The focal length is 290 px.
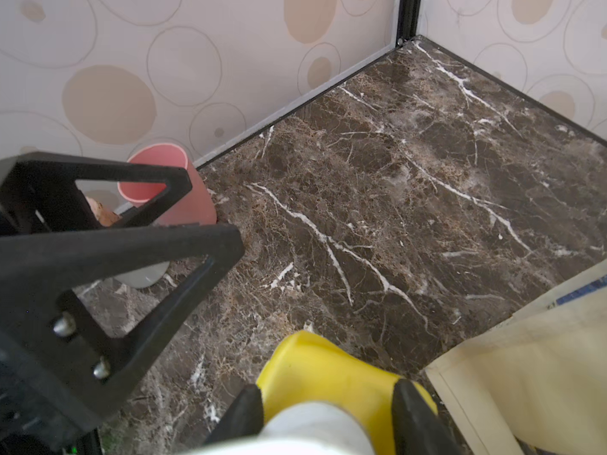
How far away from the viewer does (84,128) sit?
1.356 ft

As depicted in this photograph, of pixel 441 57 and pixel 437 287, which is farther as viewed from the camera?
pixel 441 57

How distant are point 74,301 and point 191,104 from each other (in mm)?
436

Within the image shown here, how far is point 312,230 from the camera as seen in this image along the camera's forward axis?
384 mm

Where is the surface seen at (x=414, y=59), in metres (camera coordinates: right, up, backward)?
(0.208, 0.290, -0.522)

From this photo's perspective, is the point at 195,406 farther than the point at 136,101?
No

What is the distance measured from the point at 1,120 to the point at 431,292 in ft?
1.75

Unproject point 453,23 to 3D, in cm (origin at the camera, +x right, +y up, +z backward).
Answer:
(28.1, 35.3, -51.6)

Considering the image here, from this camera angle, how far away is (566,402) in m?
0.14

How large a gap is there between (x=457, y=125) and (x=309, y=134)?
0.761ft

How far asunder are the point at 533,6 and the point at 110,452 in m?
0.75

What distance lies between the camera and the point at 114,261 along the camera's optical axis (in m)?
0.10

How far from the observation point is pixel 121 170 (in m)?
0.18

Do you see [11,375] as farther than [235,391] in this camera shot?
No

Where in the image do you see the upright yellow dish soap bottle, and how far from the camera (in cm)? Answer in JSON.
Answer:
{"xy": [308, 360], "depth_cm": 11.8}

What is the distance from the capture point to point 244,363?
1.042 ft

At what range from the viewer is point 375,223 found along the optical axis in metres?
0.37

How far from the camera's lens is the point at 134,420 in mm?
310
